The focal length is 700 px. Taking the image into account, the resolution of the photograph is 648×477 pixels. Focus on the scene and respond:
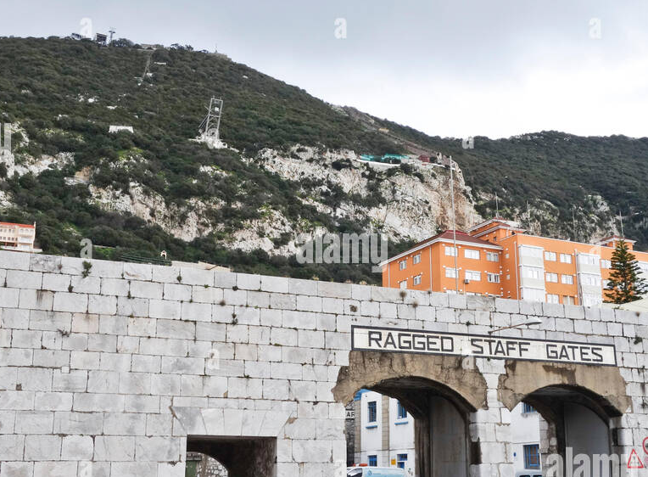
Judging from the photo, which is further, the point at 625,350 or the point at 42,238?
the point at 42,238

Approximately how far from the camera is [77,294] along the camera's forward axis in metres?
16.2

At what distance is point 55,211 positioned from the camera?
74.2m

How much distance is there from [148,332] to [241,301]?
2.41 meters

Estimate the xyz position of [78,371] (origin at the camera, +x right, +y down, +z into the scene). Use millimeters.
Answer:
(-5523, 3003, 15743)

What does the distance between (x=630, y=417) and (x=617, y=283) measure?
54.4m

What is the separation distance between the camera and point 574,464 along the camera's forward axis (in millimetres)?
23402

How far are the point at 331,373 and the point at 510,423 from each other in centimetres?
563

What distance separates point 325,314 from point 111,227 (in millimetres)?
63103

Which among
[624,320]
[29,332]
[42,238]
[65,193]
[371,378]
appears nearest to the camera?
[29,332]

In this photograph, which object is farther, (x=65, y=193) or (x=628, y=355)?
(x=65, y=193)

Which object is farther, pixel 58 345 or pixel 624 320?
pixel 624 320

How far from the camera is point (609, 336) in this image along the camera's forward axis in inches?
844

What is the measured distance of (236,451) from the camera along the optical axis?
2038cm

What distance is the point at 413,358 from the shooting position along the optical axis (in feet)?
62.0

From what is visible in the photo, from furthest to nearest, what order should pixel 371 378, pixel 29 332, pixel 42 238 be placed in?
pixel 42 238 > pixel 371 378 > pixel 29 332

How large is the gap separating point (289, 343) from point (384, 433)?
30.8 metres

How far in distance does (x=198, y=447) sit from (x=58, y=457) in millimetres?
5684

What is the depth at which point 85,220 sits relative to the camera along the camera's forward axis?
76.1 meters

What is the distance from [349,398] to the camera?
18.1 metres

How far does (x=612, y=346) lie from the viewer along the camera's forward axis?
21.4m

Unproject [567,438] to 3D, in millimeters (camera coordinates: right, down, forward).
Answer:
(8635, 7074, 24144)

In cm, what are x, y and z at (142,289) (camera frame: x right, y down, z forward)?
(-433, 124, 1679)
